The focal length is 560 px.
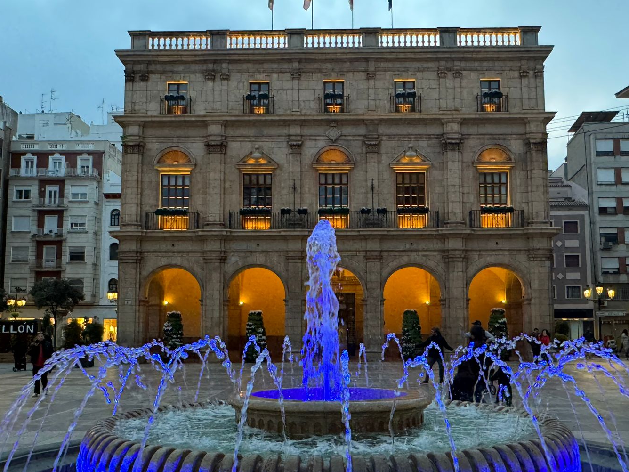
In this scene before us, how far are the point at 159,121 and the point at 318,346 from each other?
63.8ft

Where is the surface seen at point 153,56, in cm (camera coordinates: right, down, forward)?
(-762, -847, 2745)

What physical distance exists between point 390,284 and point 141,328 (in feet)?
41.6

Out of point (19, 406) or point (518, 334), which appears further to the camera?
point (518, 334)

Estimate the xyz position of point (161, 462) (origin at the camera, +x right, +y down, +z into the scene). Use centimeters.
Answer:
(-95, 140, 337)

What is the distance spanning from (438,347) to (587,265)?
130 ft

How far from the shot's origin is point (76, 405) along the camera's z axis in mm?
11133

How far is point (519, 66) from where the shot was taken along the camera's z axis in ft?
88.6

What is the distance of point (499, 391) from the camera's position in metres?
8.93

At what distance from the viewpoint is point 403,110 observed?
27.2 metres

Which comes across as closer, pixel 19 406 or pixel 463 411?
pixel 463 411

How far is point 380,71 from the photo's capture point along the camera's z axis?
2733 cm

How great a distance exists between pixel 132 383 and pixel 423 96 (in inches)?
732

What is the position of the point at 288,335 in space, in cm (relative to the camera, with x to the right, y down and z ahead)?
(-116, 446, 2480)

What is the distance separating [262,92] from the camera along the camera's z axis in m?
27.7

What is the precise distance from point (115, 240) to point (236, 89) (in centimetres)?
2654

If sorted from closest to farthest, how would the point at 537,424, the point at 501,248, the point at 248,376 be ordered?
the point at 537,424
the point at 248,376
the point at 501,248

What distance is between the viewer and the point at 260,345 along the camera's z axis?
24.5 metres

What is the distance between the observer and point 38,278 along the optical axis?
45.6 meters

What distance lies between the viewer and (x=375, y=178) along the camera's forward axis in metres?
26.4

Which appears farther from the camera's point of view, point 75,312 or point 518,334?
point 75,312

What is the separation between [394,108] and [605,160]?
85.4 feet

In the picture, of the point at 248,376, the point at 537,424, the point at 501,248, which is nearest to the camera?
the point at 537,424
